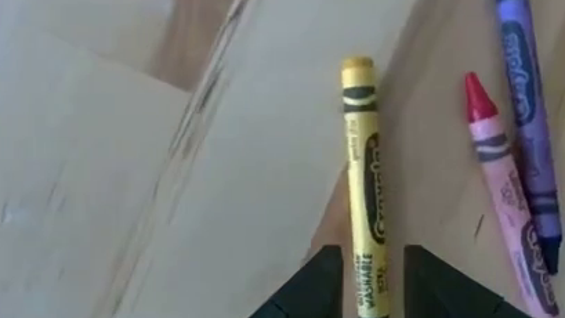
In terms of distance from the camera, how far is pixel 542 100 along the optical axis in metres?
0.120

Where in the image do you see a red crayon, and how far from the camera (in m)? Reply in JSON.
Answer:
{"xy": [499, 179], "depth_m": 0.119}

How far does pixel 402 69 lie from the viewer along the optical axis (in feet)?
0.404

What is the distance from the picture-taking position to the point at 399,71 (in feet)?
0.404

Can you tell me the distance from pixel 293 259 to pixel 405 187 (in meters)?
0.037

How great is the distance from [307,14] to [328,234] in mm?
59

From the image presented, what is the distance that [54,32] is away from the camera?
11.8 centimetres

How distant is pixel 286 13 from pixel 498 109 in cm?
6.6

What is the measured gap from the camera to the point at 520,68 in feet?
0.392

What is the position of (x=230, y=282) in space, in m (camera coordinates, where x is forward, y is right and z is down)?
(0.119, -0.014, 0.033)

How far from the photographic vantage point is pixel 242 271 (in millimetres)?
119

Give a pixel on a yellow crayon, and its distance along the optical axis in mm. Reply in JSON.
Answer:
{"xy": [364, 201], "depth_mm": 111}

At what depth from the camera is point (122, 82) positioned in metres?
0.118

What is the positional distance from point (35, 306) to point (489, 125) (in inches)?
4.99

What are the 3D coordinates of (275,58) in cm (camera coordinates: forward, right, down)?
(12.1, -0.1, -2.6)

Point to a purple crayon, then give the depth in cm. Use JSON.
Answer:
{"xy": [525, 91], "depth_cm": 11.9}

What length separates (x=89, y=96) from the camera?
118 mm
